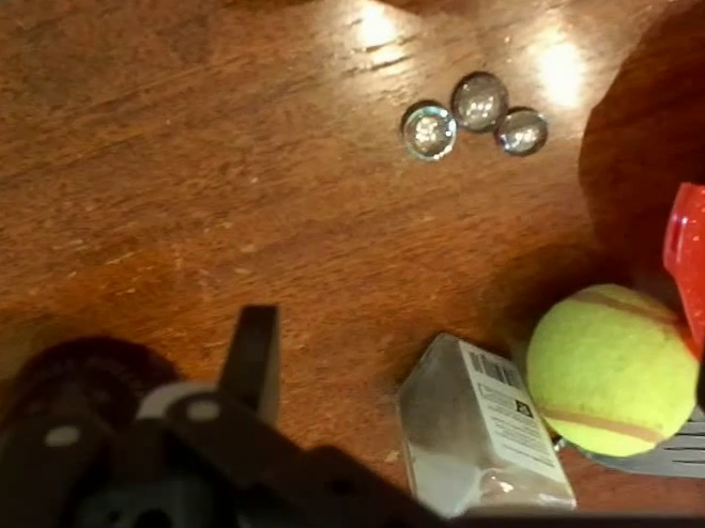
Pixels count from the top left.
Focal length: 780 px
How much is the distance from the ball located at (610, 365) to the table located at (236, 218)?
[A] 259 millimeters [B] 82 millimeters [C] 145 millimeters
[C]
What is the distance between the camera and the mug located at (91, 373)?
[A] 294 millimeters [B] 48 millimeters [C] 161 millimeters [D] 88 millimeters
[A]
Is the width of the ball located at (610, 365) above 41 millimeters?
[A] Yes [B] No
[A]
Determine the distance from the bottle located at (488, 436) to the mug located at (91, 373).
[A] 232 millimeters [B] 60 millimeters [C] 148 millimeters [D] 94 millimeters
[C]
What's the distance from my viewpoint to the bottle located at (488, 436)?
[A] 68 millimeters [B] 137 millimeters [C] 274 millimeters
[C]
